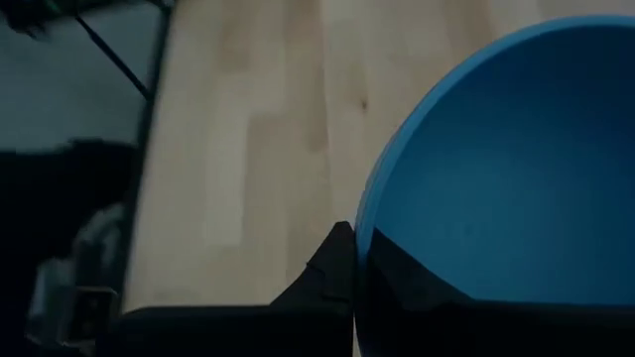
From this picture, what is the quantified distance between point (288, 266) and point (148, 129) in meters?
0.235

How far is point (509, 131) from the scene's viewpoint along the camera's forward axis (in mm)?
128

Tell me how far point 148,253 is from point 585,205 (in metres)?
0.335

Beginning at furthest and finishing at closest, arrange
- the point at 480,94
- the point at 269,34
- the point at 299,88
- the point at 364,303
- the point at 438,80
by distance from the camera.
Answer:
1. the point at 269,34
2. the point at 299,88
3. the point at 438,80
4. the point at 480,94
5. the point at 364,303

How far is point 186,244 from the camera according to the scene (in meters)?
0.305

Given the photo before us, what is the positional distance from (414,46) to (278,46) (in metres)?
0.150

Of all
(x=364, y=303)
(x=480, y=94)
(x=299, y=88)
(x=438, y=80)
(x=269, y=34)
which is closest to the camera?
(x=364, y=303)

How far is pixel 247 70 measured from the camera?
364mm

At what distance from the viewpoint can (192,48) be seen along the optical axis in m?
0.400

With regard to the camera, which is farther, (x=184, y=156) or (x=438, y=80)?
(x=184, y=156)

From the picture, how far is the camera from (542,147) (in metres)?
0.132

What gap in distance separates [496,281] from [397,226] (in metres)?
0.055

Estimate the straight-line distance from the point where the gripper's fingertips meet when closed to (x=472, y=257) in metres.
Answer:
0.059

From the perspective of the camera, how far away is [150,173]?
34.5 cm

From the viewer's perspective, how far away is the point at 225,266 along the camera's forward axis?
0.288 meters

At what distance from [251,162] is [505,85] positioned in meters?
0.245

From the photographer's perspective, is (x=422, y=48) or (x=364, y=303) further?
(x=422, y=48)

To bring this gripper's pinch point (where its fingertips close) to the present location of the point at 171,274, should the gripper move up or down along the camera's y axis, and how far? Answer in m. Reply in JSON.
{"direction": "down", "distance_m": 0.068}

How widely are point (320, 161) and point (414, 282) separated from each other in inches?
9.56

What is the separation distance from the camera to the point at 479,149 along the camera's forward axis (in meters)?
0.128

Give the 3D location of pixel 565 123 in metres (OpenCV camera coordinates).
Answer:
(0.099, -0.023, 0.130)

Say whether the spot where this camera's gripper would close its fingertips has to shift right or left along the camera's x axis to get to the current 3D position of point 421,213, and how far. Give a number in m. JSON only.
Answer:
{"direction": "right", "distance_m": 0.028}

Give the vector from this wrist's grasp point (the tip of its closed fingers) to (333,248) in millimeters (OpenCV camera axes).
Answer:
(-7, -1, -27)

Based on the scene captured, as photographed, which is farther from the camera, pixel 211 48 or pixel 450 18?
pixel 211 48

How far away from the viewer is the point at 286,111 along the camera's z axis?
333mm

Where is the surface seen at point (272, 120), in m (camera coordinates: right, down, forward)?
(-0.049, -0.062, 0.332)

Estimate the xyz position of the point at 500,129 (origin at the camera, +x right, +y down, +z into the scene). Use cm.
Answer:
(7.1, -2.0, 12.7)
